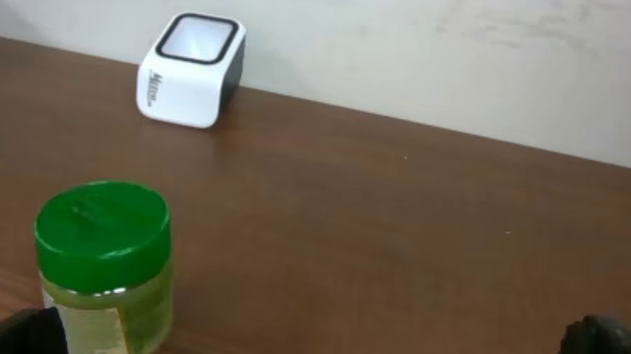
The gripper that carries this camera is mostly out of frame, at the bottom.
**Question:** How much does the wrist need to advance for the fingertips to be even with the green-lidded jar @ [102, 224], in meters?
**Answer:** Approx. 0.145 meters.

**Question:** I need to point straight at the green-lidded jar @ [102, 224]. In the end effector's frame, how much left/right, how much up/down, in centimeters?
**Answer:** Left: 10.3 centimeters; down: 6.7 centimeters.

